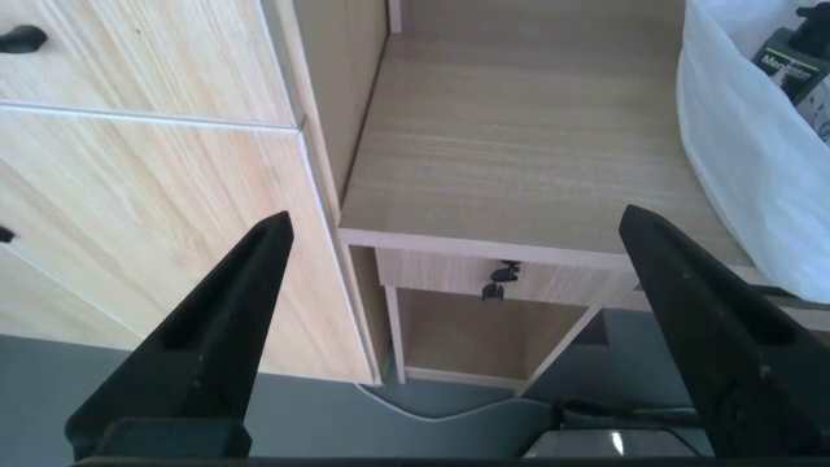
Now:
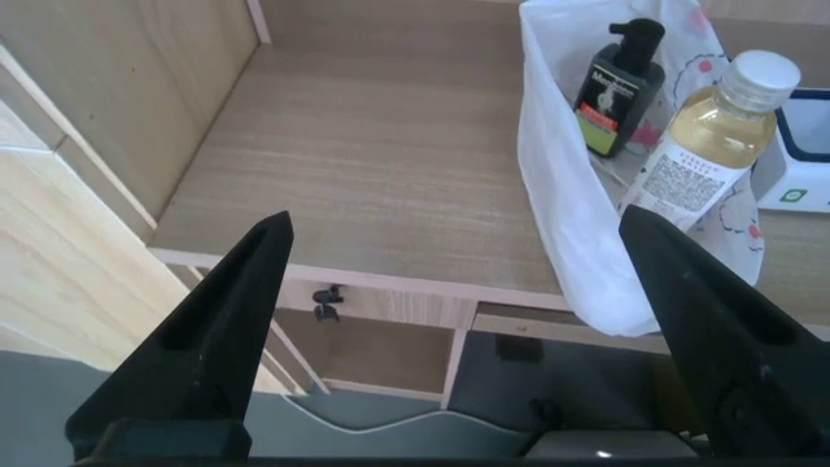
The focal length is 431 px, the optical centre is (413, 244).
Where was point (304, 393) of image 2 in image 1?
[379, 382]
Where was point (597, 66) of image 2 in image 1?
[769, 50]
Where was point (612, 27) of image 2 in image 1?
[799, 11]
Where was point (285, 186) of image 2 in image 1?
[458, 168]
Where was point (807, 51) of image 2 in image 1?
out of view
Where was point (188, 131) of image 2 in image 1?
[356, 116]
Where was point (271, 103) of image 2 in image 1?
[419, 89]
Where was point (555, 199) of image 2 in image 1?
[768, 174]
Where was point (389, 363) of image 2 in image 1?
[470, 351]
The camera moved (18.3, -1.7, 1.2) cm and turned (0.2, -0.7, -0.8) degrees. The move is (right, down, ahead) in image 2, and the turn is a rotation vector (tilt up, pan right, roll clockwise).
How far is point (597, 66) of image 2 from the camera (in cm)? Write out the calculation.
Same point in image 1: (769, 50)
Lens distortion: small
With the camera's turn undone = (769, 50) rotated by (-0.2, 0.7, 0.8) degrees = (780, 55)
Parallax in x = 780 - 597 = 183 px
Pixels from centre = 780 - 413 = 367 px
Depth = (focal length * move right - pixels from centre * move ahead) / parallax = (431 * 18.3 - 367 * 1.2) / 183 = (7887.3 - 440.4) / 183 = 7446.9 / 183 = 40.7 cm
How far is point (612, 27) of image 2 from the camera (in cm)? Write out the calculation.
Same point in image 1: (799, 11)
Lens distortion: small
With the camera's turn undone = (799, 11) rotated by (-0.2, 0.7, 0.8) degrees = (811, 16)
Parallax in x = 811 - 612 = 199 px
Pixels from centre = 811 - 413 = 398 px
Depth = (focal length * move right - pixels from centre * move ahead) / parallax = (431 * 18.3 - 398 * 1.2) / 199 = (7887.3 - 477.6) / 199 = 7409.7 / 199 = 37.2 cm
